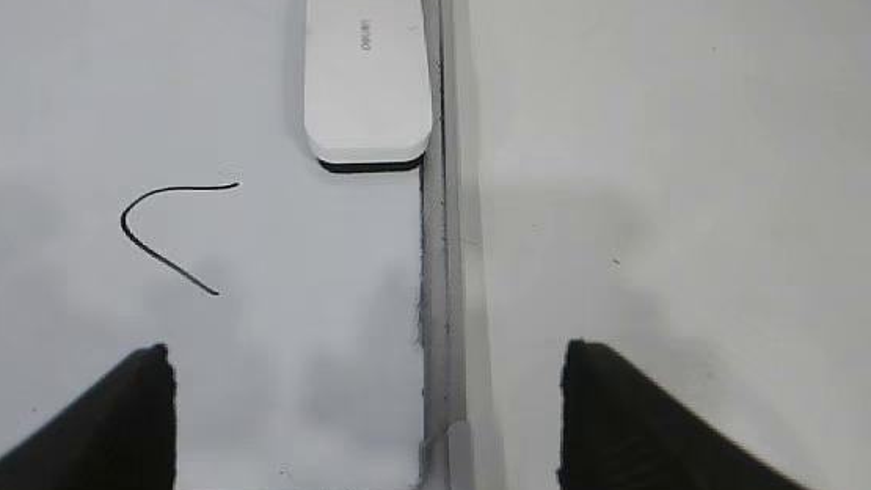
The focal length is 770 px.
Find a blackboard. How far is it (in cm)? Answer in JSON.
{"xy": [57, 58], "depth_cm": 42.2}
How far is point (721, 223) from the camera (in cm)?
36.4
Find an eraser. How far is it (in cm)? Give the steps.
Position in the image: (366, 68)
Opposite edges: (305, 73), (427, 69)
Apparent size = sqrt((427 - 305)^2 + (73 - 69)^2) = 122 px
Real size ≈ 6.3 cm
Depth = focal length * real size / apparent size = 770 * 6.3 / 122 = 39.8 cm
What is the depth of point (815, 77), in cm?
41.7
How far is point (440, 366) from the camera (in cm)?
31.8
